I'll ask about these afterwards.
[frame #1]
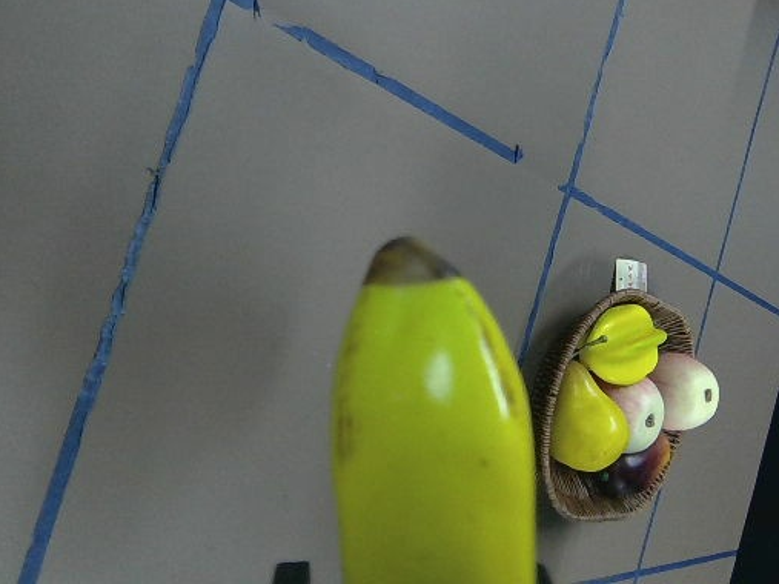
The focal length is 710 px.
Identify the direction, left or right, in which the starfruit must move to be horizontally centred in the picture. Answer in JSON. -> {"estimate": "left"}
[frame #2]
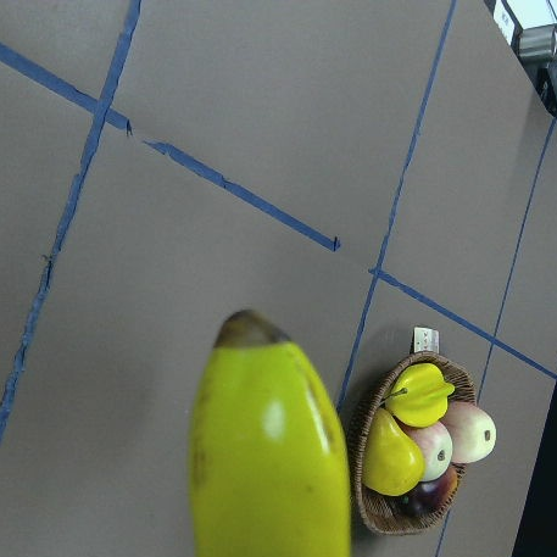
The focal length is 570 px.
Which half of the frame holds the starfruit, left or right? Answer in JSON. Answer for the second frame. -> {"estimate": "right"}
